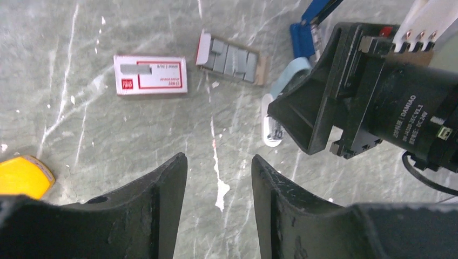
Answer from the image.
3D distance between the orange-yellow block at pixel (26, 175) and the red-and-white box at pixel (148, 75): 13.4 cm
